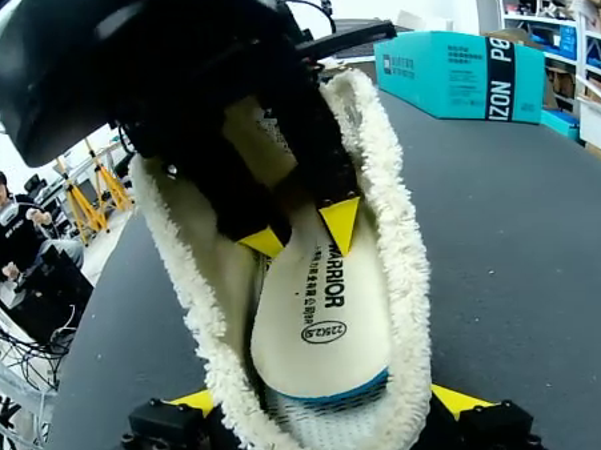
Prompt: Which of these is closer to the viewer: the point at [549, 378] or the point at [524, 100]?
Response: the point at [549, 378]

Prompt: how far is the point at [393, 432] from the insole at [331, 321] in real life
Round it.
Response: 0.05m

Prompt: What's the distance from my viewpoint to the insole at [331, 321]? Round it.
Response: 0.10m

